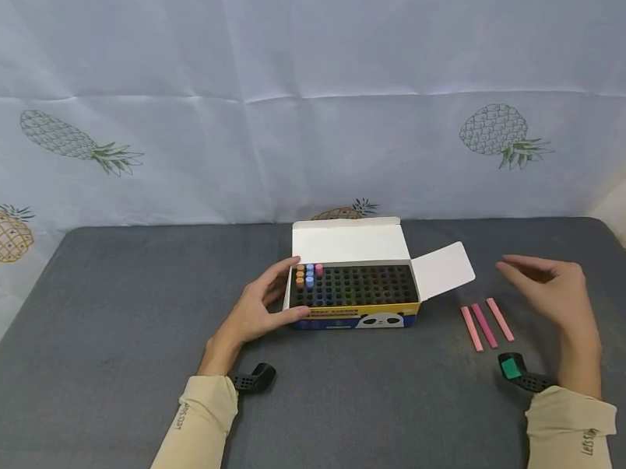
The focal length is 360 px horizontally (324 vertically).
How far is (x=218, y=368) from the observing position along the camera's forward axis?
444 millimetres

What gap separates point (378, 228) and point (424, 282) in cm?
12.8

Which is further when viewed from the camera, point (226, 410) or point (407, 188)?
point (407, 188)

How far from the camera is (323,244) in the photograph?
0.545m

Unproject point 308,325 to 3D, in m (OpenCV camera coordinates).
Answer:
(-0.006, 0.147, 0.514)

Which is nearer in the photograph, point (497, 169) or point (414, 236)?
point (497, 169)

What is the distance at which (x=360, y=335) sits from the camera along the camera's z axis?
52.2 cm

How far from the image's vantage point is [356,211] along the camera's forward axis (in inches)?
25.43

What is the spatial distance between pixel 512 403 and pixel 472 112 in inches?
16.84

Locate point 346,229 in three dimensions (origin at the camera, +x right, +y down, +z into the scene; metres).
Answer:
(0.054, -0.009, 0.568)

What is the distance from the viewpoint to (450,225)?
68.4 cm

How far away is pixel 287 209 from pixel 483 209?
0.358 meters

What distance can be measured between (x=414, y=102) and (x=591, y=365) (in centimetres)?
40.1

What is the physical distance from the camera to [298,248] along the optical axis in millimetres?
545

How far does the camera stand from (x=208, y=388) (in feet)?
1.363

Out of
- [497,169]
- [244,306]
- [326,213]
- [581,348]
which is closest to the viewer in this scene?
[581,348]

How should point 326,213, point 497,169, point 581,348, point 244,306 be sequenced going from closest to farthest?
point 581,348 → point 244,306 → point 497,169 → point 326,213

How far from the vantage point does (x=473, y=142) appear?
532 millimetres

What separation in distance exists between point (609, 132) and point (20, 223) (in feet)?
3.191

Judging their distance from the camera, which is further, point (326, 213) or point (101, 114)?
point (326, 213)

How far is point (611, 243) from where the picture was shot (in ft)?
2.034

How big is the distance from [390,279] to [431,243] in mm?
175

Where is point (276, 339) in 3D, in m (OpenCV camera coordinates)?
(-0.053, 0.169, 0.517)
